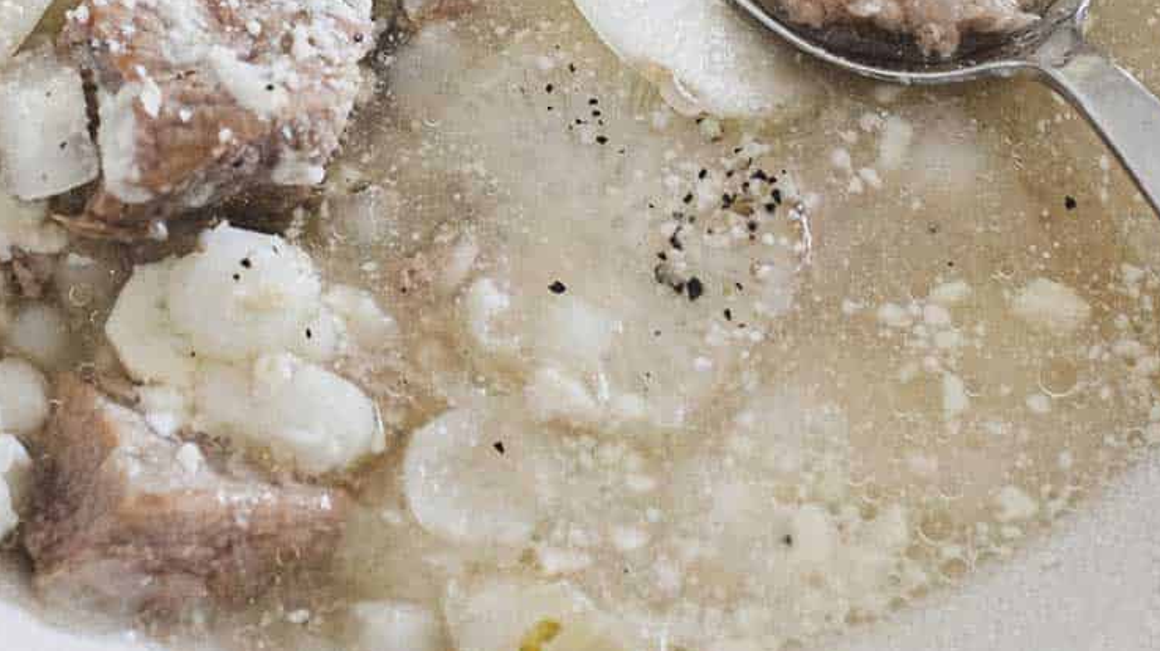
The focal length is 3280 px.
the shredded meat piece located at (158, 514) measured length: 3.0 centimeters.
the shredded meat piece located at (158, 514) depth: 33.6 centimeters.
